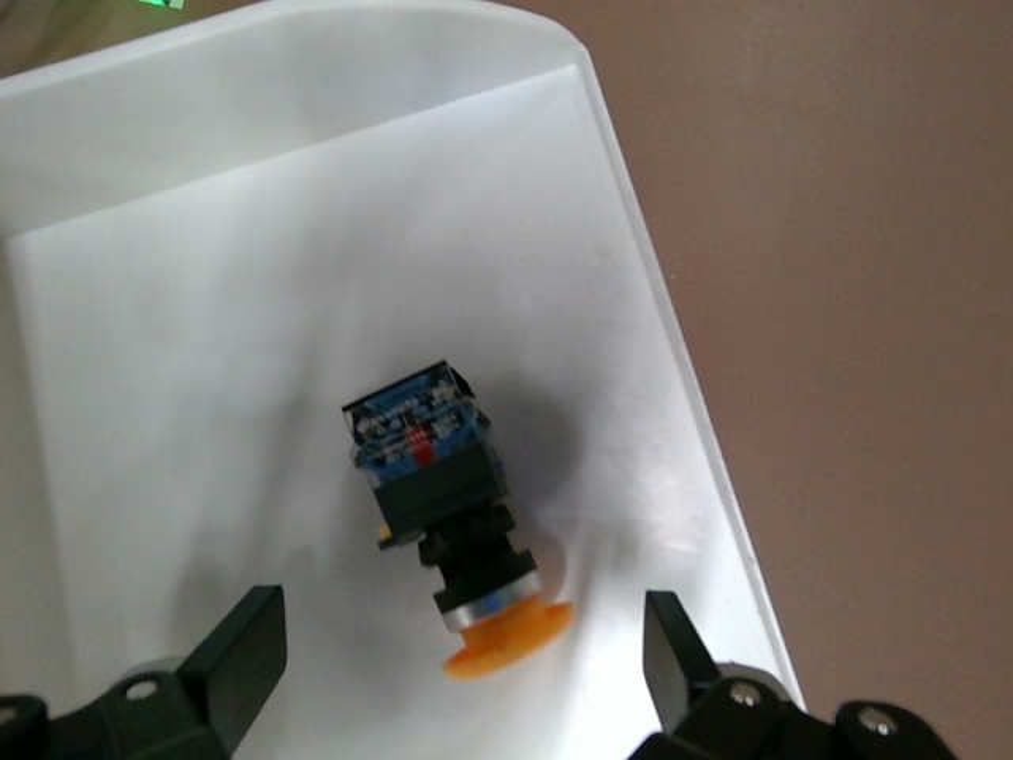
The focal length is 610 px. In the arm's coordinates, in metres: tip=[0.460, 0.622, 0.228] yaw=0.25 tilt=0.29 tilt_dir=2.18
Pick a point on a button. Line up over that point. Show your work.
Button: pixel (447, 504)
Going straight down, the gripper lands at: (470, 605)
Gap right in the picture ≈ -0.004 m
Gap up in the picture ≈ 0.027 m
Picture right, in the arm's axes = (cos(yaw), sin(yaw)) = (cos(0.25), sin(0.25)) = (0.969, 0.247)
Picture up, in the arm's axes = (-sin(yaw), cos(yaw)) = (-0.247, 0.969)
Move = gap right × picture right + gap up × picture up = -0.004 × (0.969, 0.247) + 0.027 × (-0.247, 0.969) = (-0.011, 0.025) m
New position = tip + move = (0.460, 0.622) + (-0.011, 0.025) = (0.449, 0.647) m
Length of the move = √((-0.011)² + 0.025²) = 0.027 m
Lined up before the move (within 0.02 m)? 0.027 ≥ 0.02, so no
